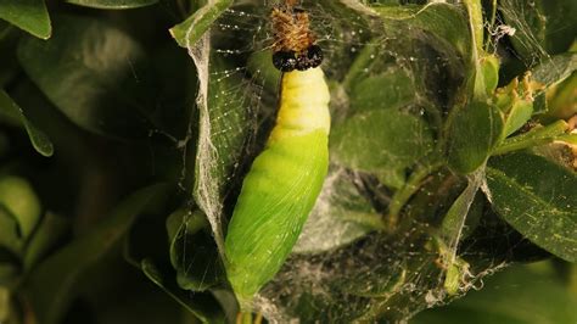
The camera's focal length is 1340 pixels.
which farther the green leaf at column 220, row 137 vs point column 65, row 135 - Point column 65, row 135.
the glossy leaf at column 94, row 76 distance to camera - 11.5 centimetres.
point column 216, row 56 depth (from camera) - 10.6 centimetres.
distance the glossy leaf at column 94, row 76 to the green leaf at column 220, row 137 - 1.6 centimetres.
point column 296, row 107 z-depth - 10.5 centimetres.
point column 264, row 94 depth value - 11.2 centimetres.
